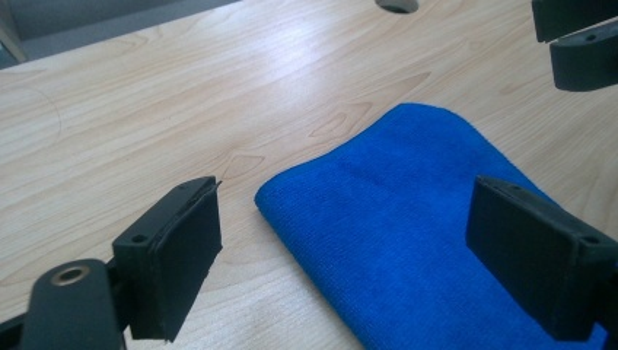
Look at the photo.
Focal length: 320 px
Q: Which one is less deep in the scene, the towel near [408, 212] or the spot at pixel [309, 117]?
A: towel near [408, 212]
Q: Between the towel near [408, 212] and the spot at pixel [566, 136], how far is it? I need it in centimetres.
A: 15.9
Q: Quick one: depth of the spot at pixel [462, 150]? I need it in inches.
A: 8.3
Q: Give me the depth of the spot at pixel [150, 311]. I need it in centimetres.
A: 6.3
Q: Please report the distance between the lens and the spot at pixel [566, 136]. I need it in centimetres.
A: 24.8
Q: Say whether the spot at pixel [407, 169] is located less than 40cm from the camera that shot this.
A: Yes.
